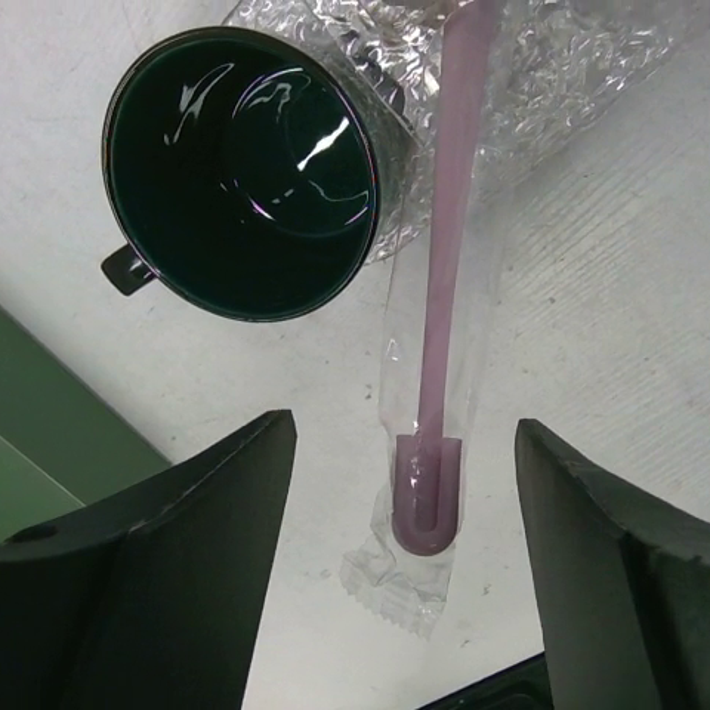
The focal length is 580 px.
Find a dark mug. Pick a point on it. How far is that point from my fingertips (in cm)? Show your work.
Where the fingertips would meet: at (401, 428), depth ≈ 14.9 cm
Dark mug: at (241, 166), depth ≈ 25.0 cm
Ahead = object depth - fingertip depth = 25.0 - 14.9 = 10.1 cm
Right of the fingertips ≈ -7.3 cm
Down from the fingertips ≈ -10.1 cm
Straight-line distance = √(ahead² + right² + down²) = √(10.1² + (-7.3)² + (-10.1)²) = 16.0 cm
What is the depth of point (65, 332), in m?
0.32
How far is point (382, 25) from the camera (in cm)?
15.9
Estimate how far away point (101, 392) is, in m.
0.34
